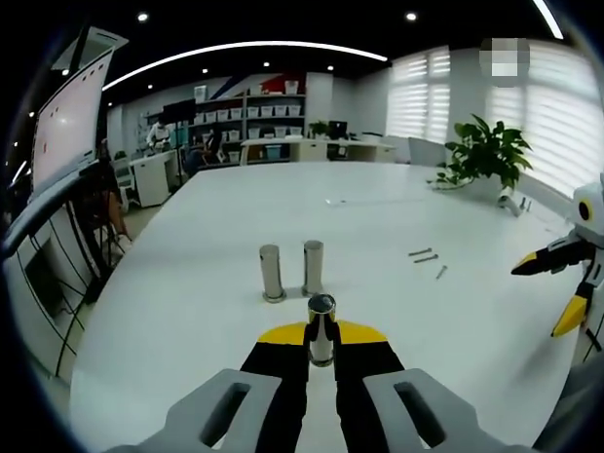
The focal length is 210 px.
which farther pixel (271, 112) or pixel (287, 300) = pixel (271, 112)
camera distance difference pixel (420, 86) vs pixel (452, 274) = 2.22 metres
depth at pixel (211, 105) = 4.13 metres
